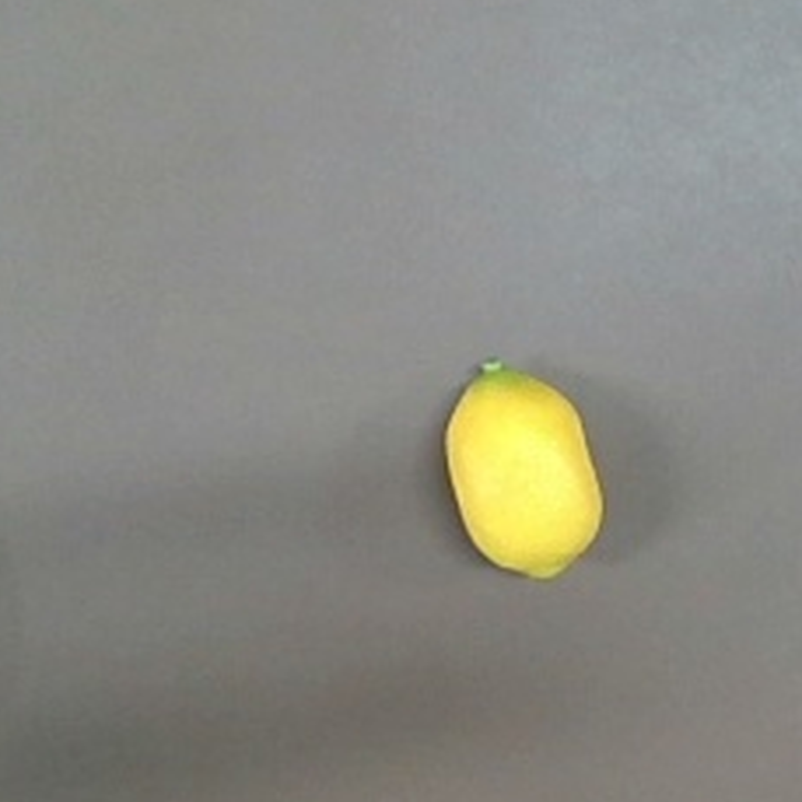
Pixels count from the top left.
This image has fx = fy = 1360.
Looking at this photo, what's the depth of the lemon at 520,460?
About 54.8 cm.
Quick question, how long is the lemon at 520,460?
About 9.4 cm.
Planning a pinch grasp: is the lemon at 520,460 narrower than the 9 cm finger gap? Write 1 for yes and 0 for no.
1
